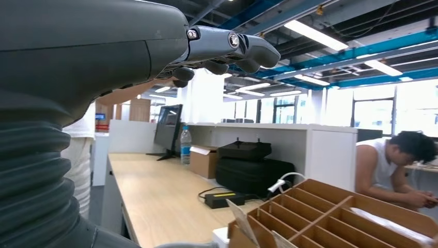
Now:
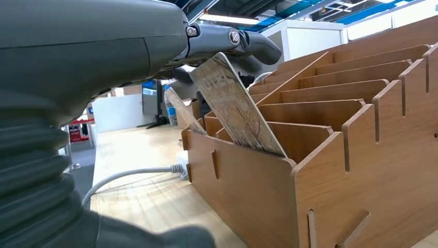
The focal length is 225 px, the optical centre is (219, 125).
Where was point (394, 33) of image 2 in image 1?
[396, 209]
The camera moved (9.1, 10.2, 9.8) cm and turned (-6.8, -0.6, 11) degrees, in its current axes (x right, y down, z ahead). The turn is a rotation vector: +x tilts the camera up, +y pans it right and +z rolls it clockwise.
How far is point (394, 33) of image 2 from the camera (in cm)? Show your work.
In image 1: (396, 209)
Lens distortion: small
Corrected for the turn = (396, 209) rotated by (6.8, 0.6, -11) degrees = (405, 146)
Disparity in y = 146 − 33 = 113 px
Pixels from centre = 146 − 125 = 21 px
Depth = (focal length × move down − pixels from centre × move ahead) / disparity = (225 × 10.2 − 21 × 9.8) / 113 = (2295 − 205.8) / 113 = 2089.2 / 113 = 18.5 cm
